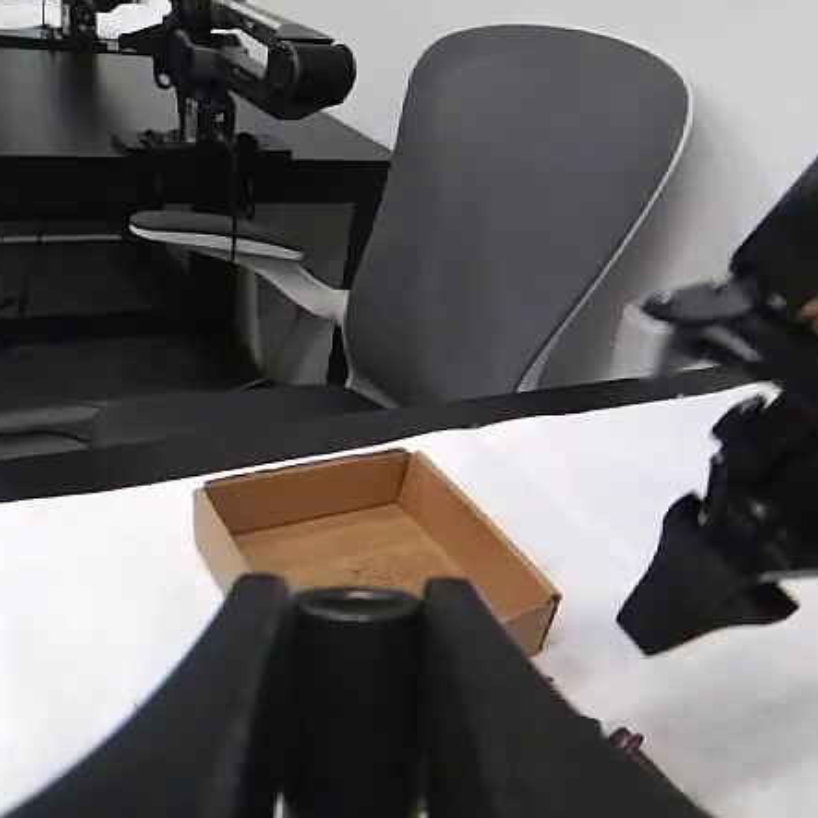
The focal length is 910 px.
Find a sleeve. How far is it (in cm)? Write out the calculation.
Position in the image: (348, 735)
Edges: (296, 732), (419, 736)
Size in pixels = √((419 - 296)² + (736 - 732)²) = 123 px
Physical size ≈ 1.4 cm
Depth = focal length × physical size / size in pixels = 910 × 1.4 / 123 = 10.4 cm
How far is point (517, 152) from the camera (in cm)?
107.4
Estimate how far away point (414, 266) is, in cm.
121.3
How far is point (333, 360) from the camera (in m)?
1.59
